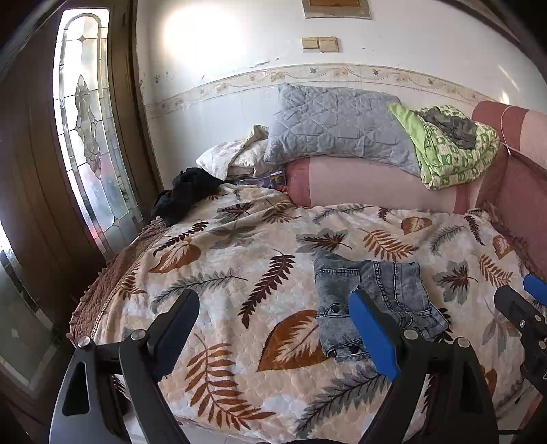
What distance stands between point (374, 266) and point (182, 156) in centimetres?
123.2

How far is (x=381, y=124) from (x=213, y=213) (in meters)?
0.71

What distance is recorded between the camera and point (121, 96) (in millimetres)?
758

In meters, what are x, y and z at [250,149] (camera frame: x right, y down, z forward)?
(-0.093, -0.354, 0.814)

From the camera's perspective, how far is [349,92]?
699mm

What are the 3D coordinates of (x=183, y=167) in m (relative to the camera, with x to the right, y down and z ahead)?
(-0.572, -0.429, 1.210)

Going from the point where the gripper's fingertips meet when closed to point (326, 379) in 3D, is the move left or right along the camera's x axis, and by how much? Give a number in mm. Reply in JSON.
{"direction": "right", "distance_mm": 82}

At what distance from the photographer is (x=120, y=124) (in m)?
0.82

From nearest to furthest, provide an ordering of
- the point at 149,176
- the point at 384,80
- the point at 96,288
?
the point at 96,288 → the point at 384,80 → the point at 149,176

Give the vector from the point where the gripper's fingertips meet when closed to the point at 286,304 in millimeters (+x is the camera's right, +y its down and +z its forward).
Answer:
(27, 103, 271)

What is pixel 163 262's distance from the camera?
1.746 feet

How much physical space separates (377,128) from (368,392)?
77.4 centimetres

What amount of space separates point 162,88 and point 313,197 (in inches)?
45.03

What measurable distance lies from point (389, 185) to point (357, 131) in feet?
0.75

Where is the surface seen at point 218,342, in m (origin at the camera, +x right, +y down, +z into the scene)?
(-0.095, 0.190, 0.329)

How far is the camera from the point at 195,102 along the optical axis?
95.9 cm

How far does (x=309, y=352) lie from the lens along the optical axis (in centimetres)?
30.2

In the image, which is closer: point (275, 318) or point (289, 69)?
point (275, 318)

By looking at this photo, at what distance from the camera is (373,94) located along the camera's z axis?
2.202ft

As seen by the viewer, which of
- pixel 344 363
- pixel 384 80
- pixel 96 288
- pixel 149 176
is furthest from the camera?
pixel 149 176

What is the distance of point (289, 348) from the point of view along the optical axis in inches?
12.24

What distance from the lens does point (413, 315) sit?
0.881 ft

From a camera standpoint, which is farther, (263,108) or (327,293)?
(263,108)

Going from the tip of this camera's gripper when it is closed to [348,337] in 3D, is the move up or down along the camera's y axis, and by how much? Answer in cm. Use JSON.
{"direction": "down", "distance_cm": 11.3}

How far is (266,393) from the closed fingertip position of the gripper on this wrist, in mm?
239

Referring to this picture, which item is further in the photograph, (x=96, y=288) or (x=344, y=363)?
(x=96, y=288)
